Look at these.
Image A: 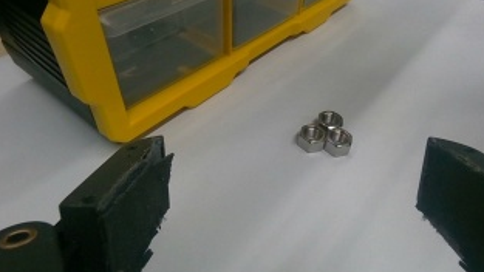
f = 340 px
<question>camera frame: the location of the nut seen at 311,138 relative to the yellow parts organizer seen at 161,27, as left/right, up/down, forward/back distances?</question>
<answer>11.3 cm to the right, then 8.2 cm down, then 2.7 cm forward.</answer>
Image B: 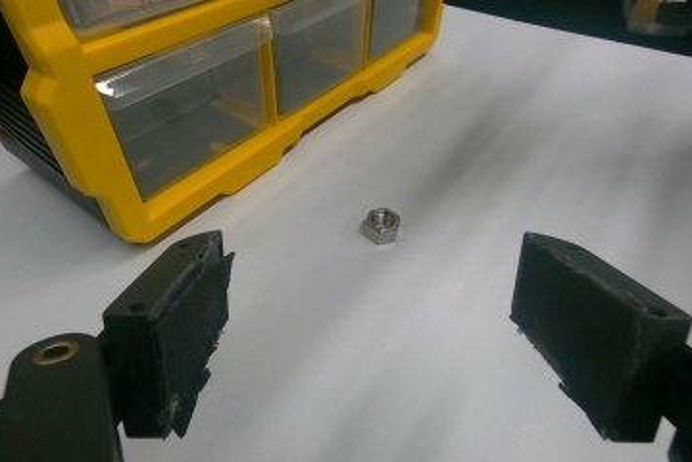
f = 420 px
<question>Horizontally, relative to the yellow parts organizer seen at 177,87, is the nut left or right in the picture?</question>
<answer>Right.</answer>
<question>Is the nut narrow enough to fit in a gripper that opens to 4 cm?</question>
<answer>Yep.</answer>
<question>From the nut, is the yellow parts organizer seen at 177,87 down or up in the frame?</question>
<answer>Up.</answer>
